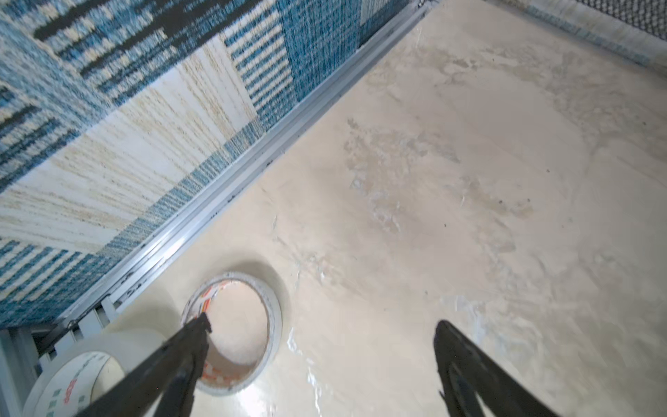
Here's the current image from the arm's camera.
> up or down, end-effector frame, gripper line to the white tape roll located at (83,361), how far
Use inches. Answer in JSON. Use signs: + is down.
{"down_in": 4.3}
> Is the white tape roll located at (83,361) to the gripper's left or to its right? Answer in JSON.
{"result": "left"}
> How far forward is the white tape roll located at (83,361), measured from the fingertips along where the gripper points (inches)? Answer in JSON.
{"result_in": 2.3}
